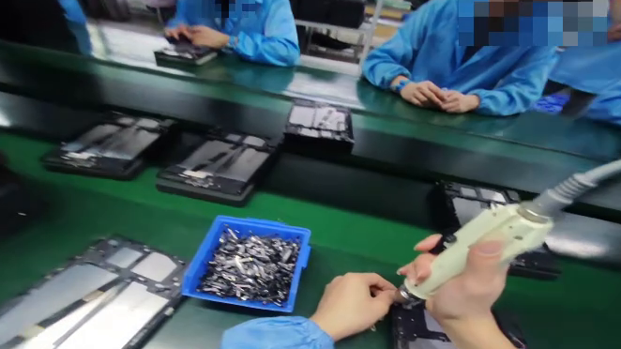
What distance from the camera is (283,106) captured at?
85.7 centimetres

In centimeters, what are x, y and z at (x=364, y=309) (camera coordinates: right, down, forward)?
(5.6, 18.0, 27.1)

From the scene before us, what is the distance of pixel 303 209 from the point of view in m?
0.521

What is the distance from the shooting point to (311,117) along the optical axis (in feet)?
2.627

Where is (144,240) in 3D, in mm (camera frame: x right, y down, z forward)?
(-225, 117, 373)

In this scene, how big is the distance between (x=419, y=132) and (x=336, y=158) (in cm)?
50.0

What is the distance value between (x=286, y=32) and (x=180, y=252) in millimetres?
1135

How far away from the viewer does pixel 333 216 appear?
1.716 ft

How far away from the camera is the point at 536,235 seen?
19.5 centimetres

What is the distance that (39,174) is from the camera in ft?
1.550

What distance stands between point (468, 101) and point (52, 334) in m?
1.184

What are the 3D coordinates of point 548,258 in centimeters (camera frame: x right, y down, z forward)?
(36.8, 17.4, 45.5)

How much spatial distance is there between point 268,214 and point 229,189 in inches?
3.66

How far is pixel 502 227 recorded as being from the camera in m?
0.205

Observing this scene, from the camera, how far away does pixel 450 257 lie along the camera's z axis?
0.792 feet

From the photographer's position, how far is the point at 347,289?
11.36 inches

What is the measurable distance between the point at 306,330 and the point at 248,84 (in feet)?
4.064
